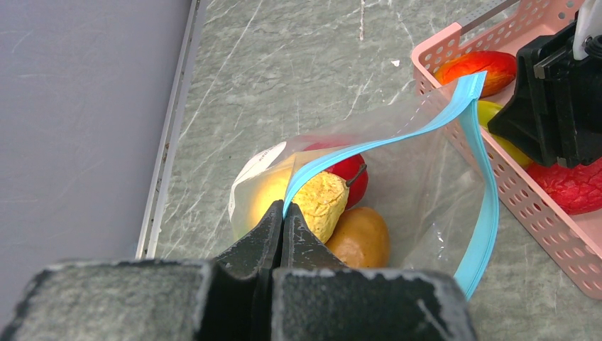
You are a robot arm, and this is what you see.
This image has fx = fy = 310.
Guess how far the spot at pixel <561, 253> is from the lens.
1: 135 millimeters 2: 274 millimeters
2

Which one is more distant from the lens: the spot at pixel <427, 264> or the spot at pixel <498, 167>?
1: the spot at pixel <427, 264> 2: the spot at pixel <498, 167>
1

Is the spot at pixel <586, 192> in excess of 150 millimeters from the lens?
1: Yes 2: No
1

please estimate depth for the spot at pixel <584, 175>
1: 56 millimeters 2: 120 millimeters 3: 559 millimeters 4: 259 millimeters
4

Less than 200 millimeters from the camera: is that where the spot at pixel <441, 34> is?
1: Yes 2: No
2

what depth is the spot at pixel <569, 133> at
1: 208 millimeters 2: 118 millimeters 3: 38 millimeters 4: 67 millimeters
1

